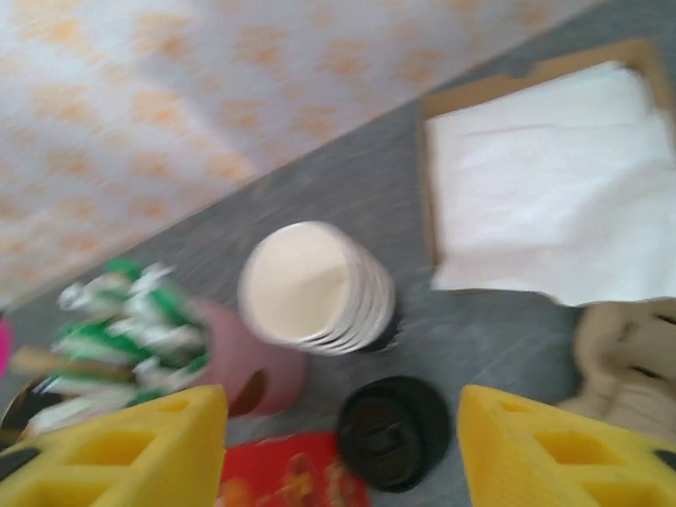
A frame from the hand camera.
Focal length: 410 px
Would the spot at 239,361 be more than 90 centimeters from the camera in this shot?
no

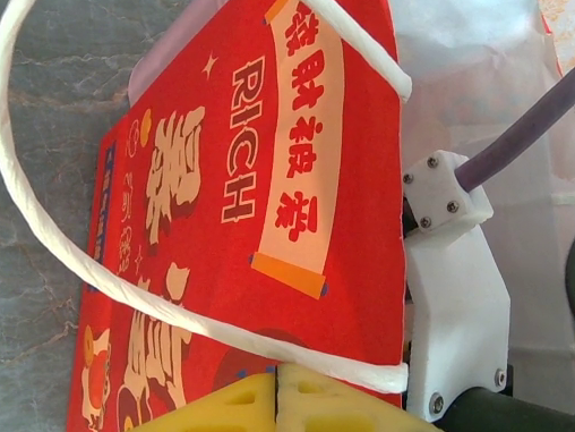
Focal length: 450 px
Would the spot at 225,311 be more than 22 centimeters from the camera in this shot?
no

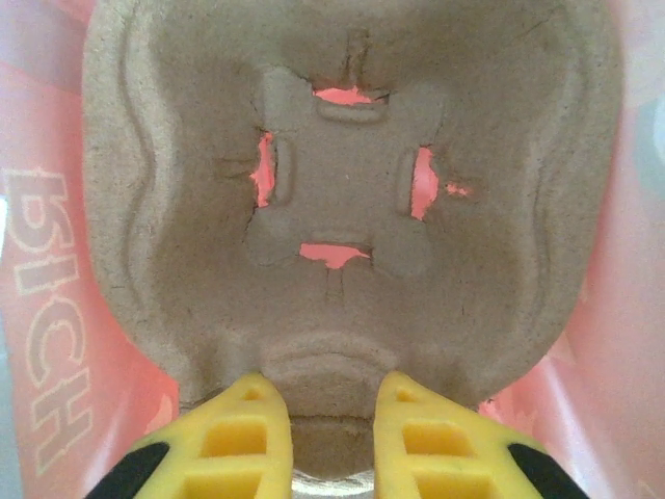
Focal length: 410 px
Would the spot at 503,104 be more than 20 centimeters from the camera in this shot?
no

